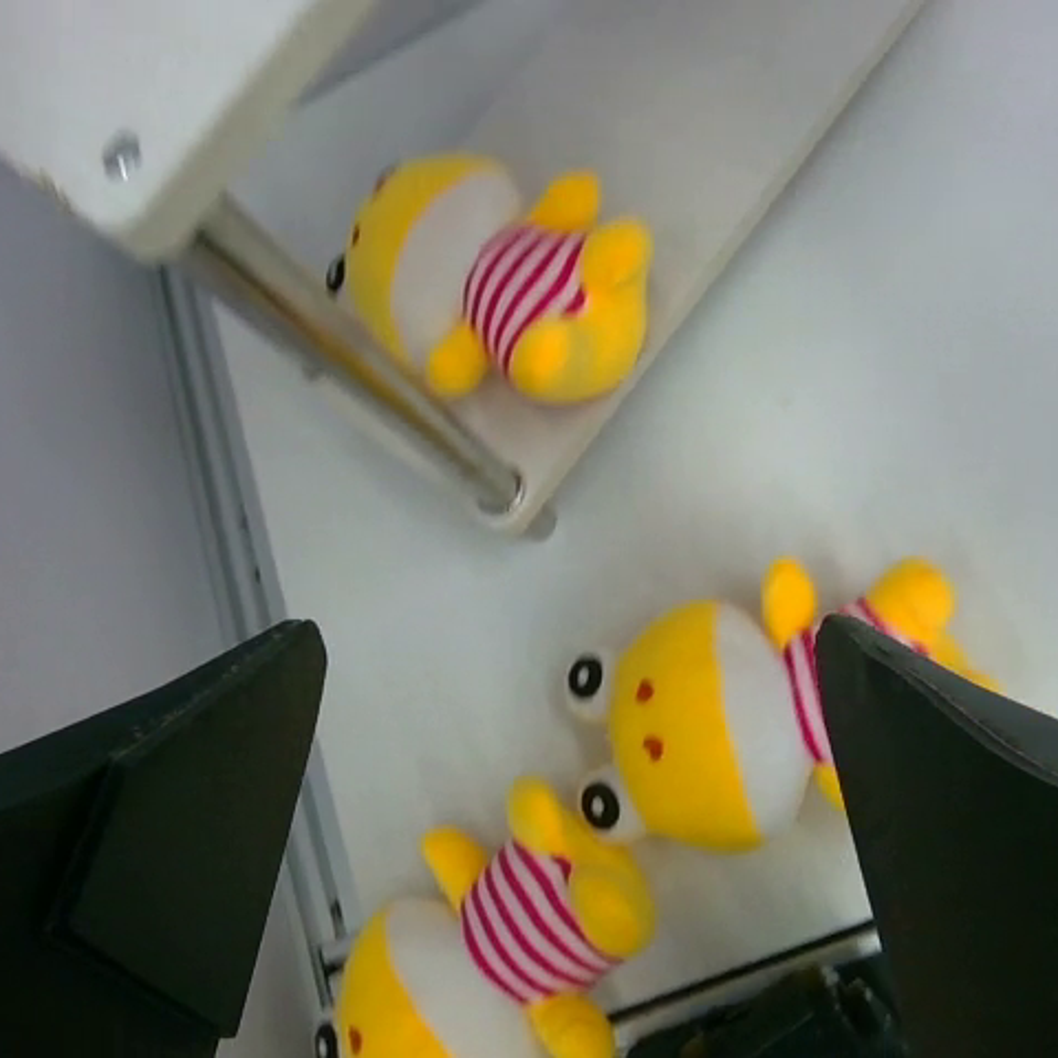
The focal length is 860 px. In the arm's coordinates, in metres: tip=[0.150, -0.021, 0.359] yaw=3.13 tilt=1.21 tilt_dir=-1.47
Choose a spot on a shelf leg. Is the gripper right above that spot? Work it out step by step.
Shelf leg: pixel (236, 258)
Where the gripper would land: (747, 753)
Error right in the image ≈ -0.117 m
Error up in the image ≈ 0.132 m
Image right, in the arm's axes = (cos(yaw), sin(yaw)) = (cos(3.13), sin(3.13)) = (-1.000, 0.012)
Image up, in the arm's axes = (-sin(yaw), cos(yaw)) = (-0.012, -1.000)
Move = error right × image right + error up × image up = -0.117 × (-1.000, 0.012) + 0.132 × (-0.012, -1.000) = (0.115, -0.133) m
Goal = tip + move = (0.150, -0.021) + (0.115, -0.133) = (0.265, -0.154) m
Length of the move = √(0.115² + (-0.133)²) = 0.176 m
Lined up (within 0.02 m)? 0.176 ≥ 0.02, so no
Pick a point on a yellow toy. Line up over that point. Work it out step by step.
Yellow toy: pixel (468, 285)
Where the gripper would land: (747, 753)
Error right in the image ≈ -0.123 m
Error up in the image ≈ 0.237 m
Image right, in the arm's axes = (cos(yaw), sin(yaw)) = (cos(3.13), sin(3.13)) = (-1.000, 0.012)
Image up, in the arm's axes = (-sin(yaw), cos(yaw)) = (-0.012, -1.000)
Move = error right × image right + error up × image up = -0.123 × (-1.000, 0.012) + 0.237 × (-0.012, -1.000) = (0.120, -0.238) m
Goal = tip + move = (0.150, -0.021) + (0.120, -0.238) = (0.270, -0.259) m
Length of the move = √(0.120² + (-0.238)²) = 0.267 m
Already lined up (within 0.02 m)? 0.267 ≥ 0.02, so no
